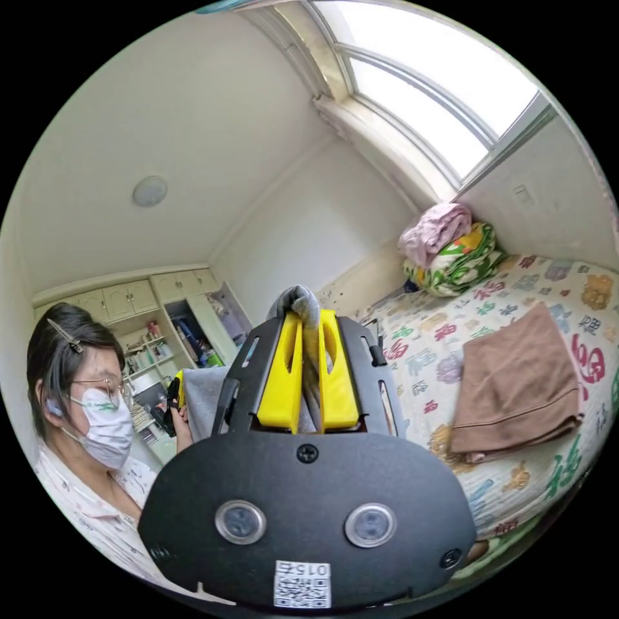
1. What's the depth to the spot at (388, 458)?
0.04 meters.
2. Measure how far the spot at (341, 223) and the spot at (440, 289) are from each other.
My estimate is 1.84 meters.
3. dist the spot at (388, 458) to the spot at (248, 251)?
Estimated: 3.72 meters.
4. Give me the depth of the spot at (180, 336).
I'd say 2.77 meters.
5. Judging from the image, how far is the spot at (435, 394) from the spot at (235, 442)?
Close to 0.78 meters.
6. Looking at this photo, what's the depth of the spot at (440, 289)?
I'd say 1.20 meters.
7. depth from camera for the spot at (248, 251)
The spot at (248, 251) sits about 3.32 meters away.
